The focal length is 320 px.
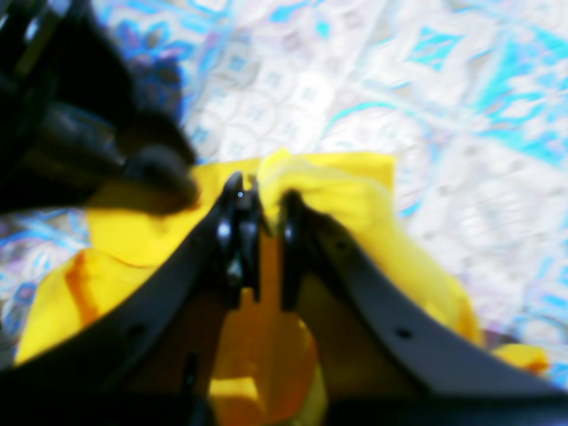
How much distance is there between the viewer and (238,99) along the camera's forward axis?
22.7cm

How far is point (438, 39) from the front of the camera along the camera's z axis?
0.756ft

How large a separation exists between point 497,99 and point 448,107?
3.4 cm

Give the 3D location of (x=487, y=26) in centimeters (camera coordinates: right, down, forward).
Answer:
(14.1, -12.9, 23.1)

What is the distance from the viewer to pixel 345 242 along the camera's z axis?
8.5 centimetres

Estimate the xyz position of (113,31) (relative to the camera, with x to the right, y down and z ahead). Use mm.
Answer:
(-122, -130, 224)

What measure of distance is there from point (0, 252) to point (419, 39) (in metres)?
0.332

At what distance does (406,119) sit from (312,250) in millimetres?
179

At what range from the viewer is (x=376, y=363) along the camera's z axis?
0.055m

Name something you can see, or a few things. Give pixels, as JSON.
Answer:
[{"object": "T-shirt", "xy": [348, 200]}]

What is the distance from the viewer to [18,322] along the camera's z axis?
0.218m

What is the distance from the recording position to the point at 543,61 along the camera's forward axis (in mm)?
232

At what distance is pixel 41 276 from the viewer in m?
0.219

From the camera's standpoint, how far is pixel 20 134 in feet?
0.356

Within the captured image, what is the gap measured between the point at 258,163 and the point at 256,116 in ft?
0.108
